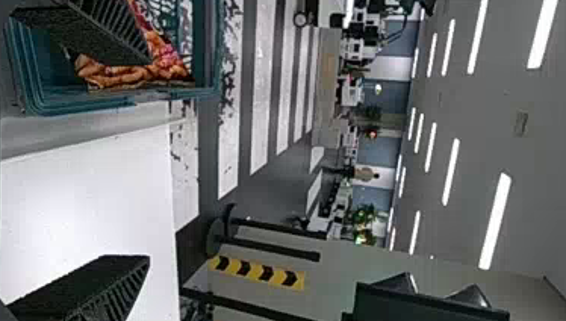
measured distance the surface at <427, 102> to the surface at <348, 226>: 4.58 m
measured distance the surface at <132, 318> to the surface at <510, 132>: 4.37 m
measured distance the surface at <548, 152> to the surface at <453, 193>: 2.92 m
distance from camera to the surface at <453, 193>: 5.79 m
the surface at <348, 226> range from camera: 10.97 m
further back: the surface at <199, 212> or the surface at <510, 132>: the surface at <510, 132>
nearer to lens (the surface at <548, 152> / the surface at <427, 102>): the surface at <548, 152>
distance from camera to the surface at <132, 318>: 0.61 m
